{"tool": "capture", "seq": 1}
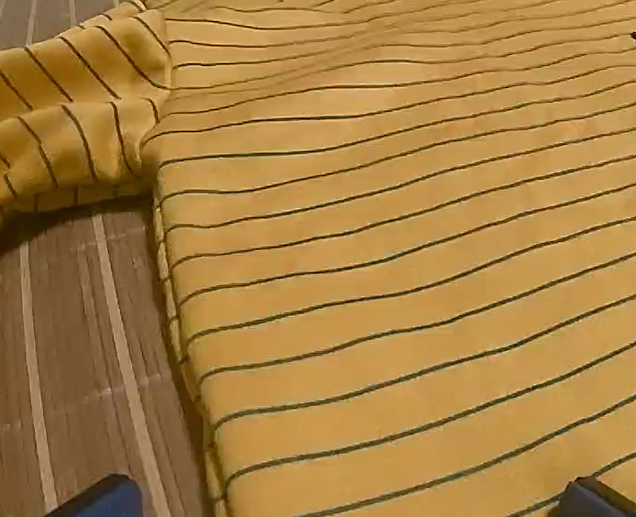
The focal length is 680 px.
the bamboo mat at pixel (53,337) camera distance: 20 cm
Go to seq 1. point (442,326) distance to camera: 18 cm
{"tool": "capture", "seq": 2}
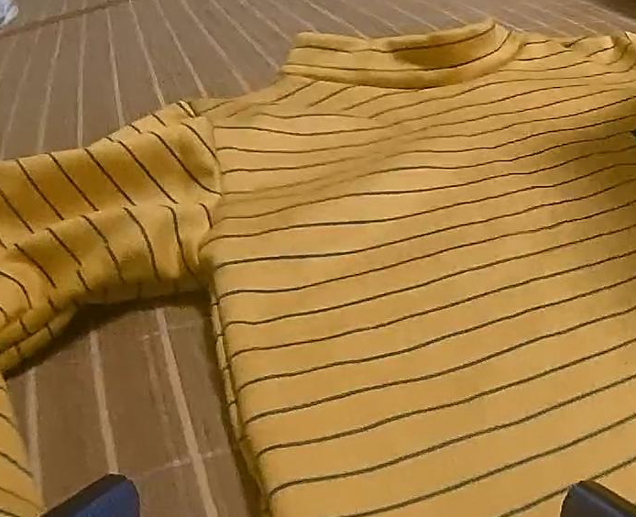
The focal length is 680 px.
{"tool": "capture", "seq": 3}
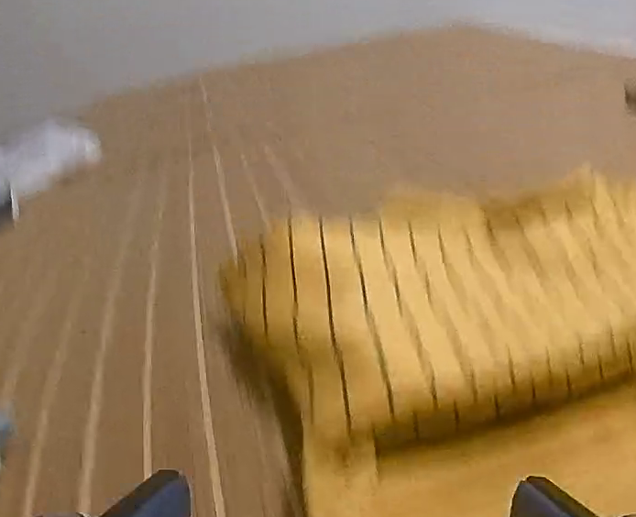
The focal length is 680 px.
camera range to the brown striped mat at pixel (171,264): 49 cm
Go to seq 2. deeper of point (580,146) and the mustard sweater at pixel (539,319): Point (580,146)
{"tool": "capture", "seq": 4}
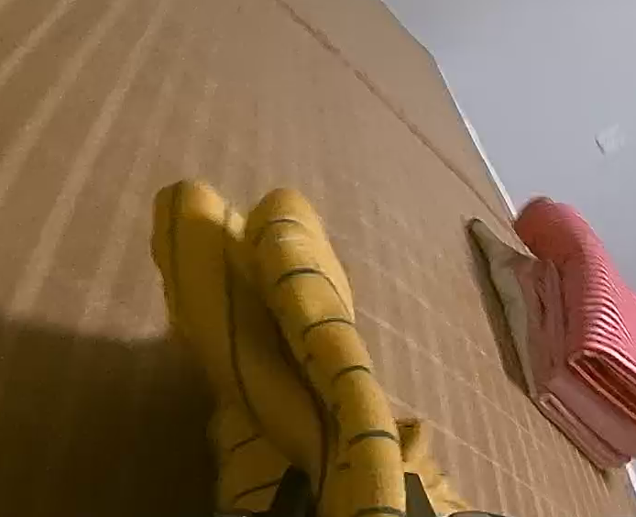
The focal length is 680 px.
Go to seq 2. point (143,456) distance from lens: 22 cm
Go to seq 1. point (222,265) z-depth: 20 cm
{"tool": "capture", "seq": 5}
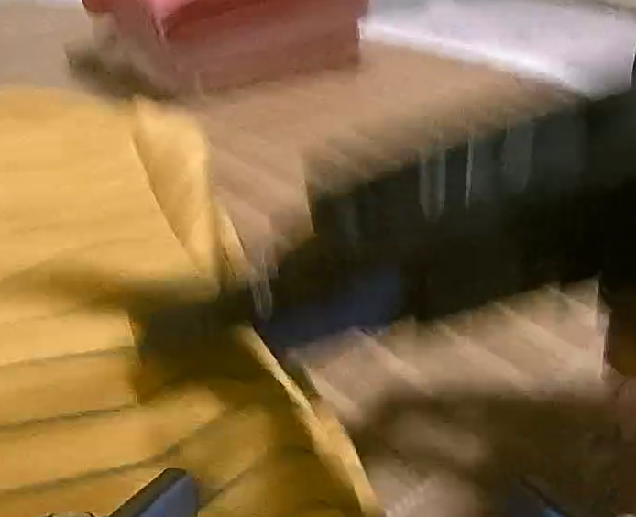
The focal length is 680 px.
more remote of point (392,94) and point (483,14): Point (483,14)
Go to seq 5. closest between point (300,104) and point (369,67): Point (300,104)
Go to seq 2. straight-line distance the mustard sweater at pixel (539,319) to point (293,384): 9 cm
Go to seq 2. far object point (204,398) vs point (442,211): Point (442,211)
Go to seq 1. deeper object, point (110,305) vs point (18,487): Point (110,305)
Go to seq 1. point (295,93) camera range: 26 cm
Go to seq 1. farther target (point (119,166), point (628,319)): Point (119,166)
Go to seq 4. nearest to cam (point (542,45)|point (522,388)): Point (522,388)
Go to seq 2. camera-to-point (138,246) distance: 27 cm
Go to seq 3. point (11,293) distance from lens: 50 cm
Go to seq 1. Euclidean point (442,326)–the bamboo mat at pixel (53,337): 12 cm
